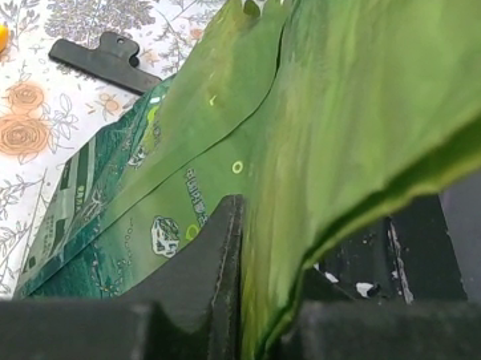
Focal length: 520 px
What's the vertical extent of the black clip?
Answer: It's 0.7 inches tall.
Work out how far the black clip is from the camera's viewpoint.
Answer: The depth is 17.9 inches.
